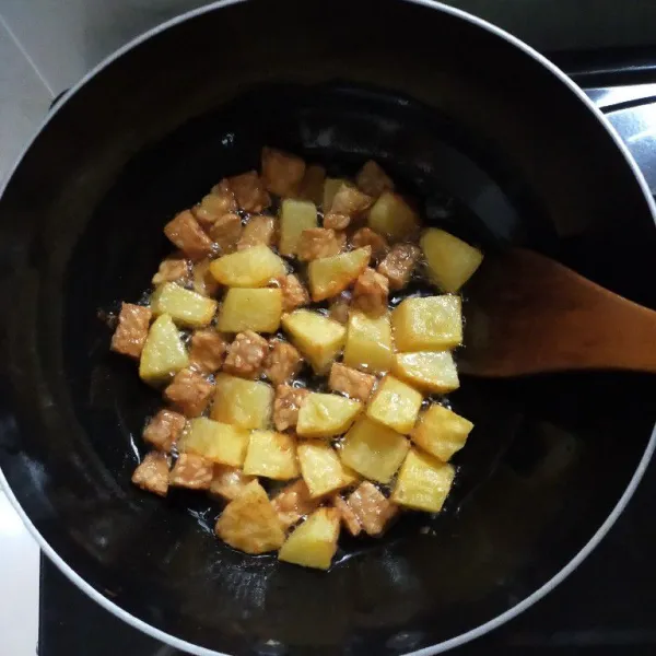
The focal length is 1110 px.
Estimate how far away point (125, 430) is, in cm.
46.4
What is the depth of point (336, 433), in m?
0.464
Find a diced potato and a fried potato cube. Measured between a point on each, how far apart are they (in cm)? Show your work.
Diced potato: pixel (248, 267), depth: about 46.9 cm
Fried potato cube: pixel (250, 522), depth: about 44.6 cm
Gap across the image: about 10.4 cm
Depth gap = 46.9 - 44.6 = 2.3 cm
Straight-line distance = sqrt(gap across the image^2 + depth gap^2) = sqrt(10.4^2 + 2.3^2) = 10.7 cm
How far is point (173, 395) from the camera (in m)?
0.466
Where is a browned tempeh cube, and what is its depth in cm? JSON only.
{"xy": [131, 329], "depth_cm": 46.0}
